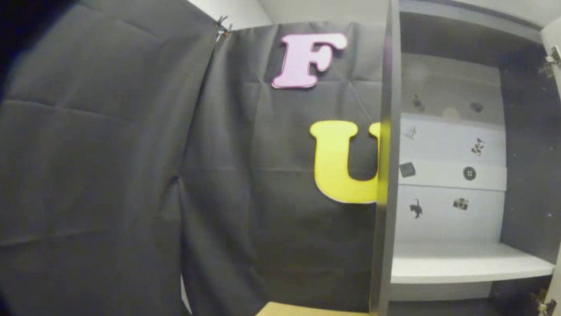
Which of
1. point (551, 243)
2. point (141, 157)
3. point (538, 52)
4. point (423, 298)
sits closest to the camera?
point (551, 243)

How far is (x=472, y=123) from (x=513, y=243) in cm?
40.9

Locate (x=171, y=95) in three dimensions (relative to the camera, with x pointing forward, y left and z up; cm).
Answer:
(95.5, 46.3, 29.8)

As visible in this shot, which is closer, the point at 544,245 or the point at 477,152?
the point at 544,245

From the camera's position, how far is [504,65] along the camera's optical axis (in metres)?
0.50

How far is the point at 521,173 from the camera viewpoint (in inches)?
16.69

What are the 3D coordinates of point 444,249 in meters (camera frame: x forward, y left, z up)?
(0.462, -0.376, -0.238)

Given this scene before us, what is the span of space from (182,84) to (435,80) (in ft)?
3.12

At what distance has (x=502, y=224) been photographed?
1.587ft

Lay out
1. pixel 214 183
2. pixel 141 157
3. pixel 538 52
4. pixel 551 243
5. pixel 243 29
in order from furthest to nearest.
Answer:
1. pixel 243 29
2. pixel 214 183
3. pixel 141 157
4. pixel 538 52
5. pixel 551 243

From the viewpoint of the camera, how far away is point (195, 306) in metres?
0.90

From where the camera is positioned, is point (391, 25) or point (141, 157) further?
point (141, 157)

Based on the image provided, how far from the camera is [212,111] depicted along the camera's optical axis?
1.03 m

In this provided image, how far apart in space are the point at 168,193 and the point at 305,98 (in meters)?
0.67

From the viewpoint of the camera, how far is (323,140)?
892mm

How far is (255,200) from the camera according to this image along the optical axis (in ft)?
3.02

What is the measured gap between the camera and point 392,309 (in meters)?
0.48

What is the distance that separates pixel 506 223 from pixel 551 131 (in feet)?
1.10

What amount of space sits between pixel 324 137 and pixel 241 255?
23.01 inches

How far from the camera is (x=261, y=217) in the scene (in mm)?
901

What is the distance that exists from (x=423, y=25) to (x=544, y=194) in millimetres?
524

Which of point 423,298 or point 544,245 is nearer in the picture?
point 544,245

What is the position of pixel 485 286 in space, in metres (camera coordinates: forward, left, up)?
(0.434, -0.540, -0.390)
